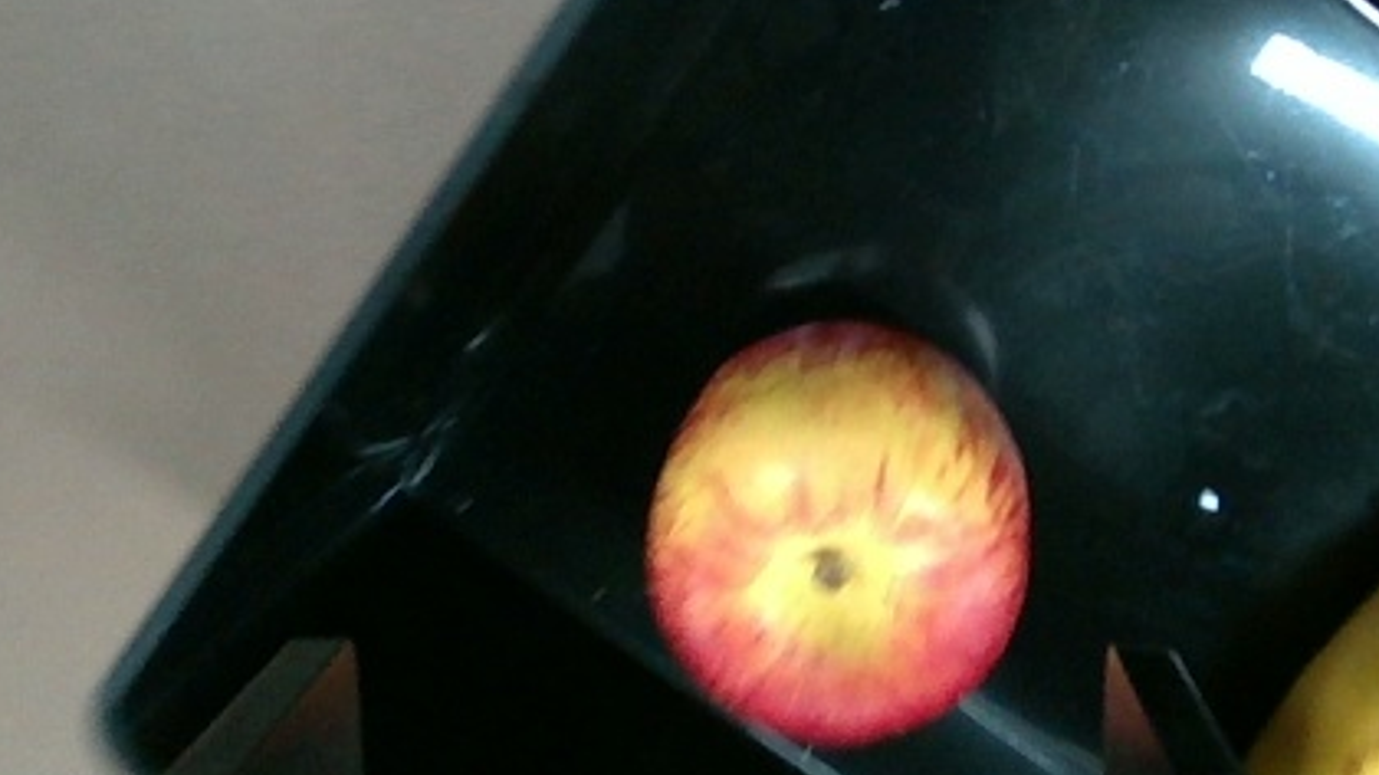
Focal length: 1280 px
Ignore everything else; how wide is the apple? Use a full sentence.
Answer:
The apple measures 7.0 cm across.
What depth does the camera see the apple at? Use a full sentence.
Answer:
The apple has a depth from the camera of 22.0 cm.
